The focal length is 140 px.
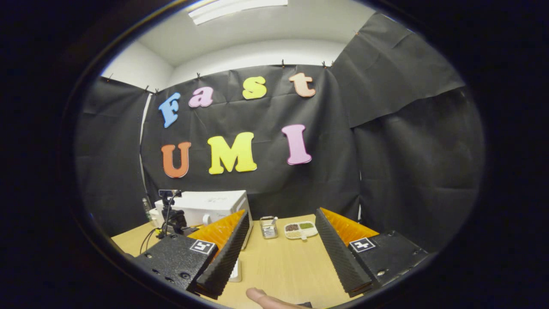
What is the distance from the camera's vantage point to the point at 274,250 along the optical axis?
46.4cm

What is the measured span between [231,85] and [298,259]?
1385mm

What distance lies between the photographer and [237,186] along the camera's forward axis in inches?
36.35

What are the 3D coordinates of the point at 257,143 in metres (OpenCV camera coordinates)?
(-0.128, -0.113, 0.964)

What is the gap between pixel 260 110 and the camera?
0.985 meters

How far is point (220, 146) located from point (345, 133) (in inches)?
36.94

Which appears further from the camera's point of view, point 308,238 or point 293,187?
point 293,187

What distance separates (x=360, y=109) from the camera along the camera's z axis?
0.750 meters

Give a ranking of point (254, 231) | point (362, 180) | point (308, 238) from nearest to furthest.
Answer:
point (308, 238), point (254, 231), point (362, 180)

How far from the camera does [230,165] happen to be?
93.8 centimetres

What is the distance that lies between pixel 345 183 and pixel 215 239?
38.92 inches

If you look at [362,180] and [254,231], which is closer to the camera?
[254,231]

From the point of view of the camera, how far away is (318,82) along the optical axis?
993 mm

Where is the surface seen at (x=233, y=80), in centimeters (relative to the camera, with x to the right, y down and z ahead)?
(-37.5, -78.4, 100.1)

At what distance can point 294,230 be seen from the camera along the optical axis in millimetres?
630

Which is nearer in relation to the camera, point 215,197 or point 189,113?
point 215,197

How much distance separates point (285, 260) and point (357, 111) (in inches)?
41.99

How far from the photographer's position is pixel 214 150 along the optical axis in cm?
94.0

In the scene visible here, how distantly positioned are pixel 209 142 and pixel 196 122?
237 mm

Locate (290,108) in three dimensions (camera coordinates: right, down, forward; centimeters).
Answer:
(10.8, -42.0, 98.0)

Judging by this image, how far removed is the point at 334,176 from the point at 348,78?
34.16 inches

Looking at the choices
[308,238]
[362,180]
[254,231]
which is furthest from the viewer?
[362,180]

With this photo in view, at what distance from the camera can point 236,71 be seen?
1015 mm
